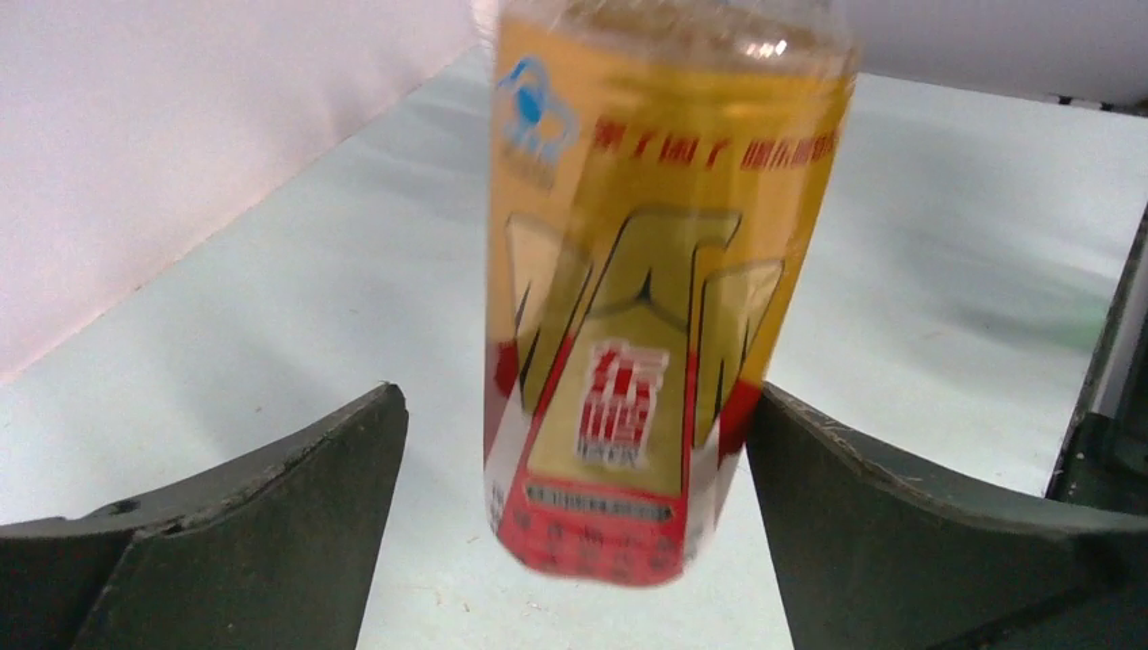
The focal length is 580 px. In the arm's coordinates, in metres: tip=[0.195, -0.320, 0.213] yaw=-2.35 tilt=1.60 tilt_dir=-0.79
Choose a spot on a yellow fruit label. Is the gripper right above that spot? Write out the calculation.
Yellow fruit label: pixel (659, 172)
Spot straight below the gripper: (643, 614)
Gap right in the image ≈ 0.028 m
Gap up in the image ≈ -0.010 m (measured in the arm's xy plane; from this camera angle, the point appears above the landing spot)
Image right, in the arm's axes = (cos(yaw), sin(yaw)) = (cos(-2.35), sin(-2.35)) = (-0.703, -0.711)
Image up, in the arm's axes = (-sin(yaw), cos(yaw)) = (0.711, -0.703)
Move = gap right * image right + gap up * image up = 0.028 * (-0.703, -0.711) + (-0.010) * (0.711, -0.703) = (-0.027, -0.013) m
Target = tip + move = (0.195, -0.320) + (-0.027, -0.013) = (0.168, -0.333) m
Length of the move = sqrt((-0.027)^2 + (-0.013)^2) = 0.030 m
Lined up (within 0.02 m)? 0.030 >= 0.02, so no
